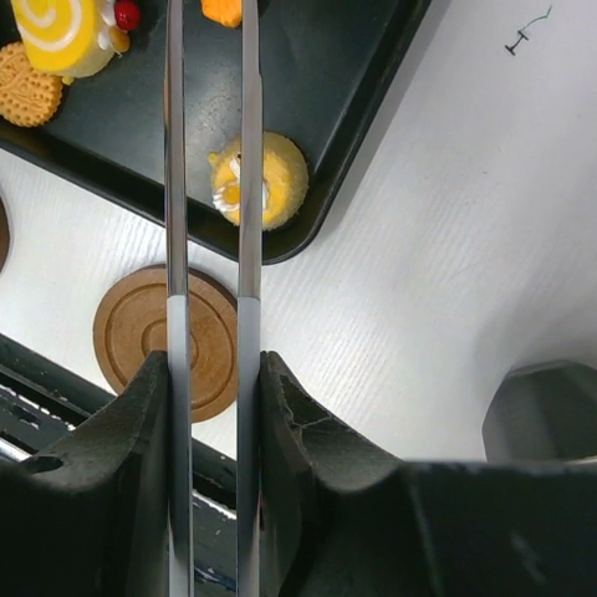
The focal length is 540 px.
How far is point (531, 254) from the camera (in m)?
0.286
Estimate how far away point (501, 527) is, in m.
0.032
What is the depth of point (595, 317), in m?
0.286
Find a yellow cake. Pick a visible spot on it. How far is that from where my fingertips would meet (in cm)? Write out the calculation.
Where the fingertips would meet: pixel (216, 361), depth ~ 15.0 cm
Yellow cake: pixel (69, 31), depth ~ 28.2 cm
Ahead = object depth - fingertip depth = 28.2 - 15.0 = 13.2 cm
Right of the fingertips ~ -7.9 cm
Down from the fingertips ~ -15.9 cm
Total distance = sqrt(ahead**2 + right**2 + down**2) = sqrt(13.2**2 + (-7.9)**2 + (-15.9)**2) = 22.1 cm
